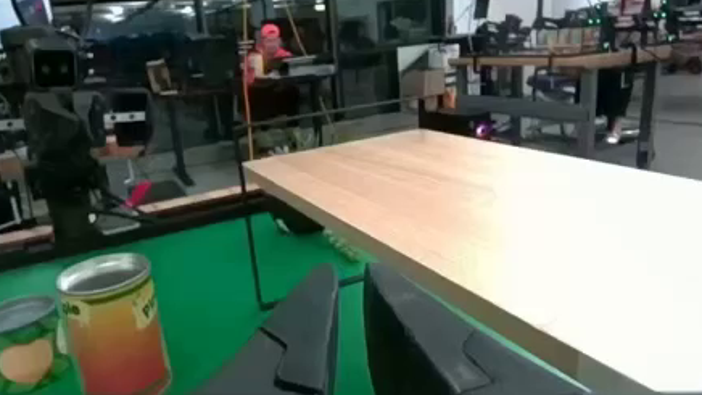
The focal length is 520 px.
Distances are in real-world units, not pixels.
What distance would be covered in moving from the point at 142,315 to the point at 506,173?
27.8 cm

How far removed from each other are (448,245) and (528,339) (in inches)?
3.24

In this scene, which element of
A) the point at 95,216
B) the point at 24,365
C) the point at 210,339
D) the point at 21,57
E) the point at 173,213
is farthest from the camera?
the point at 173,213

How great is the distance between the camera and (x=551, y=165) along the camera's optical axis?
1.259 ft

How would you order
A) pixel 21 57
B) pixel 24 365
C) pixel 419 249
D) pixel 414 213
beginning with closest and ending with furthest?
1. pixel 419 249
2. pixel 414 213
3. pixel 24 365
4. pixel 21 57

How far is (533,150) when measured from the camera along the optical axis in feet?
1.387

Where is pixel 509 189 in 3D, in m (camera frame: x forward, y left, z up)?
(0.337, -0.099, 0.005)

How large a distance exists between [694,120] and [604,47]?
1834 millimetres

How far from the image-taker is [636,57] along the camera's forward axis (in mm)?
3288

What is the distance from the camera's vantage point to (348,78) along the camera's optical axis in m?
4.573

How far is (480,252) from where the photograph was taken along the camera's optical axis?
0.245 m

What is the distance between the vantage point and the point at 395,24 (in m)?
4.607

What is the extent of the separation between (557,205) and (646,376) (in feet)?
0.529

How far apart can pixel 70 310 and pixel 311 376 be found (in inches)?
13.78

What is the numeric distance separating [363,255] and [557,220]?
359 millimetres

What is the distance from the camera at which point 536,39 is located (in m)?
3.896

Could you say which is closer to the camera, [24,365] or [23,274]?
[24,365]

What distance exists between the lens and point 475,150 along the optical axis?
446mm

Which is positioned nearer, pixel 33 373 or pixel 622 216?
pixel 622 216

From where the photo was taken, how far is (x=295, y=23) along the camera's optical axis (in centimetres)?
436.1

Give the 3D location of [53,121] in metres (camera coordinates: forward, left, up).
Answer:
(0.496, 0.293, 0.075)

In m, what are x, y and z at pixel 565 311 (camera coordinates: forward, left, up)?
(0.187, -0.074, -0.040)

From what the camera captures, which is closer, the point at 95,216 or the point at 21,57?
the point at 21,57
